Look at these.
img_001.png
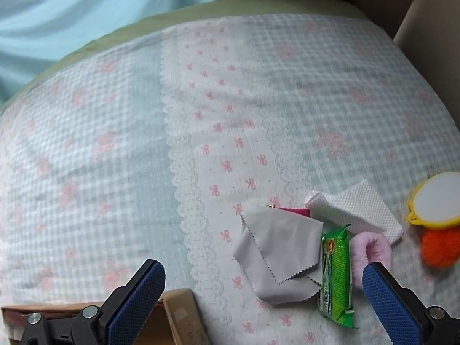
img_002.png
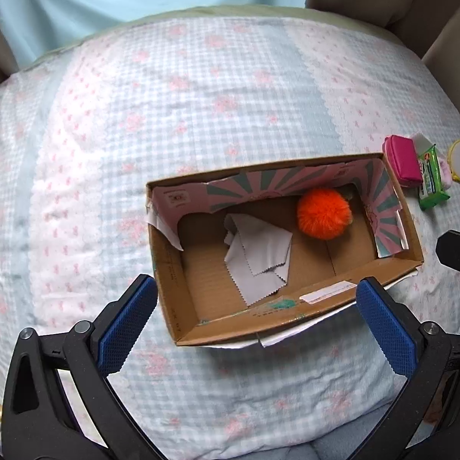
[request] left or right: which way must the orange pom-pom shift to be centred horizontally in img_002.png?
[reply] Left
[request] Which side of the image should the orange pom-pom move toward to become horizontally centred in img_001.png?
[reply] Left
